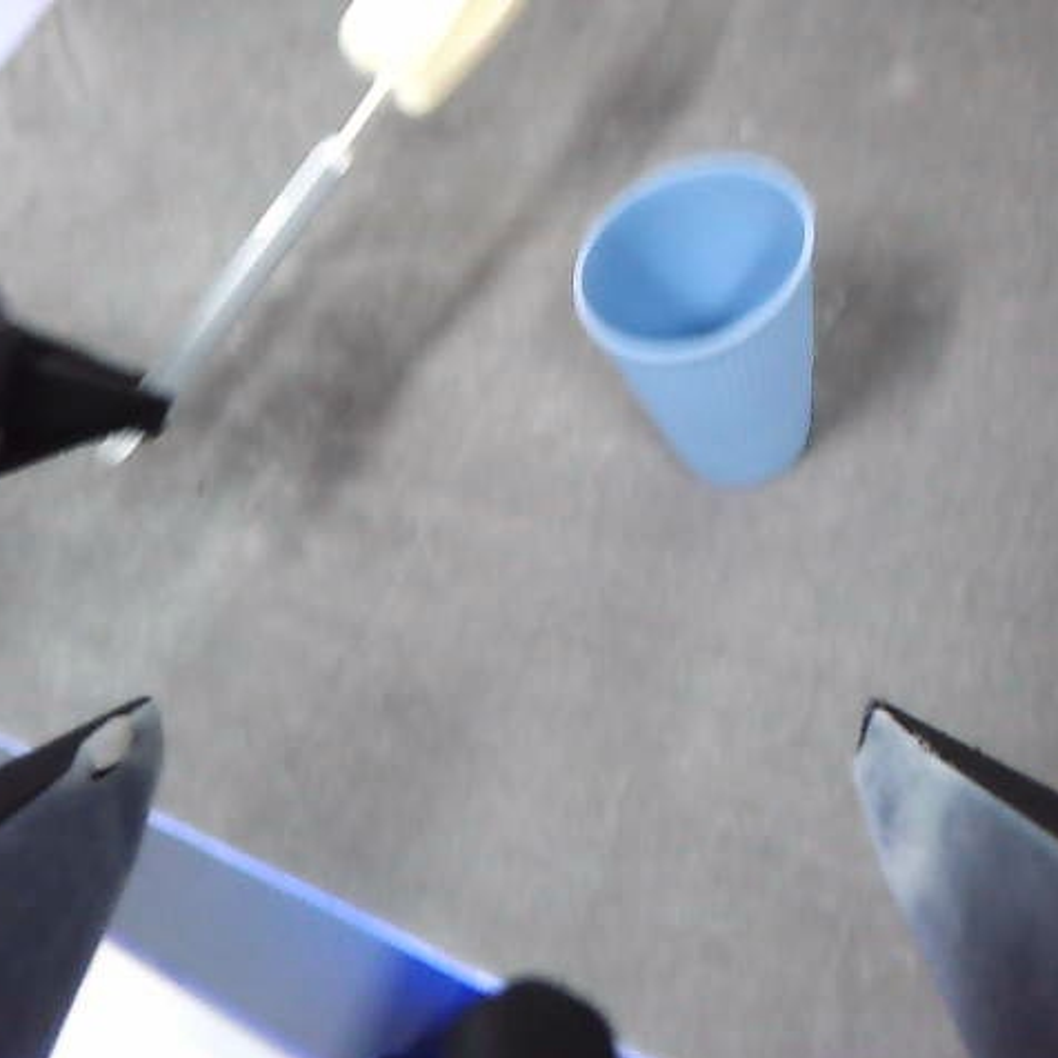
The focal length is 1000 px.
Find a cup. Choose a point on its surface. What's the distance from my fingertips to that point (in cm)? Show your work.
Where the fingertips would meet: pixel (514, 723), depth ~ 13.4 cm
Cup: pixel (692, 283), depth ~ 39.7 cm
Ahead = object depth - fingertip depth = 39.7 - 13.4 = 26.3 cm
Right of the fingertips ~ 7.0 cm
Down from the fingertips ~ -12.4 cm
Straight-line distance = sqrt(ahead**2 + right**2 + down**2) = sqrt(26.3**2 + 7.0**2 + (-12.4)**2) = 29.9 cm
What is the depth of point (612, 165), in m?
0.53
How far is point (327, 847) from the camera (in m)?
0.41
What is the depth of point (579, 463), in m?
0.45
